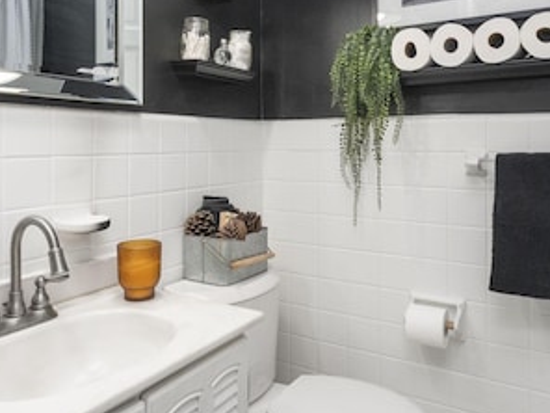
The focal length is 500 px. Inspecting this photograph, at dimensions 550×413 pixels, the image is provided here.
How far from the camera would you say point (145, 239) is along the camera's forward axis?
1.47 m

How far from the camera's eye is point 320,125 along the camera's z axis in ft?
6.01

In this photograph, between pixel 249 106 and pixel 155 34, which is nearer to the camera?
pixel 155 34

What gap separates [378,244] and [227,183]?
58 centimetres

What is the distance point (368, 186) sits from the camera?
5.78 feet

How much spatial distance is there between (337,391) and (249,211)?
0.70 m

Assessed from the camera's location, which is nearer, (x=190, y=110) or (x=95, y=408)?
(x=95, y=408)

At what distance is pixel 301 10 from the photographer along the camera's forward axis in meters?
1.83

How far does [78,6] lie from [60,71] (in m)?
0.19

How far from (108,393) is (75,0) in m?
0.94

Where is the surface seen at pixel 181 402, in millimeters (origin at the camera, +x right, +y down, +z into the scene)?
(-183, 371, 1007)

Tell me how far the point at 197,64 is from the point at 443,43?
776 mm

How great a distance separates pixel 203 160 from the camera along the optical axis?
169cm

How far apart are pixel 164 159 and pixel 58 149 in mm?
375

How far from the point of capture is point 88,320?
1197 mm

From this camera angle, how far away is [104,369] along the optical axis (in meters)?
1.19

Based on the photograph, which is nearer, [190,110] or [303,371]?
[190,110]

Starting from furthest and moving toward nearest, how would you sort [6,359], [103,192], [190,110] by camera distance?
[190,110], [103,192], [6,359]

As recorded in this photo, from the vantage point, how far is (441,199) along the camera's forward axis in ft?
5.37

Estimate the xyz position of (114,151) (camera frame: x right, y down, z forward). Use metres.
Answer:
(-0.45, -0.16, 1.37)

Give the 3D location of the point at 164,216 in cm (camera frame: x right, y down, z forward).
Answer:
(-35, 2, 156)

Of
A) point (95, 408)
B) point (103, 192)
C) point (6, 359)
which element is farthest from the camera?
point (103, 192)

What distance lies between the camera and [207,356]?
1094mm
